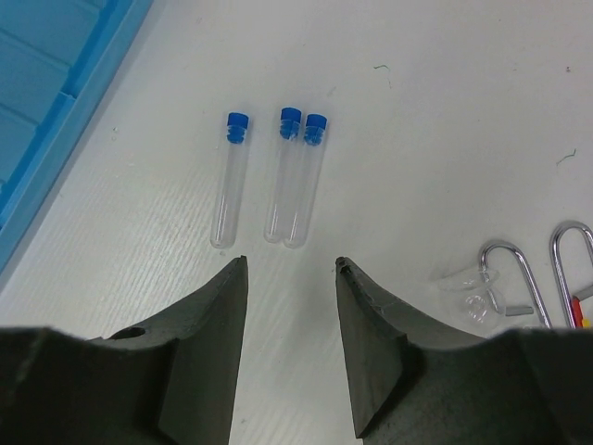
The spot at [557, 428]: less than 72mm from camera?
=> yes
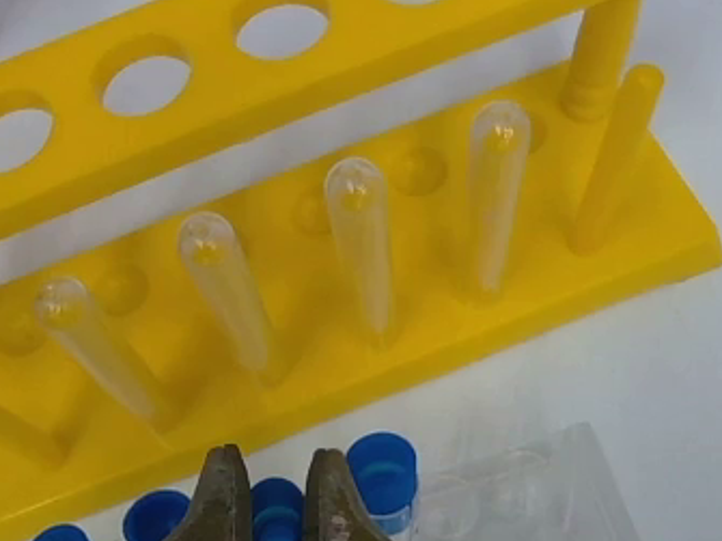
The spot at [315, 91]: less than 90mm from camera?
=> no
